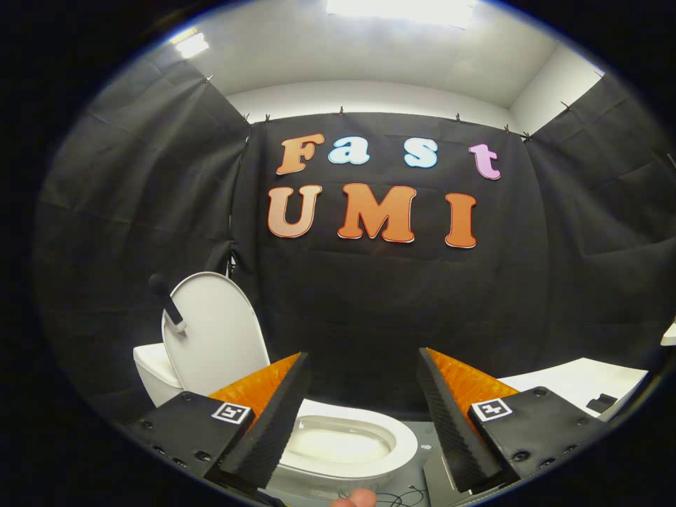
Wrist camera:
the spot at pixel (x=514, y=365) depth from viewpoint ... 81.5 cm
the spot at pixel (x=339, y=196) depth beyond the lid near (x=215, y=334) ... 70.5 cm
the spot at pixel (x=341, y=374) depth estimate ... 110.9 cm
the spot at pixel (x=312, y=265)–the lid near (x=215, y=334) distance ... 75.1 cm
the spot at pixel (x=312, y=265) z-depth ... 120.1 cm
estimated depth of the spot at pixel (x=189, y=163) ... 103.8 cm
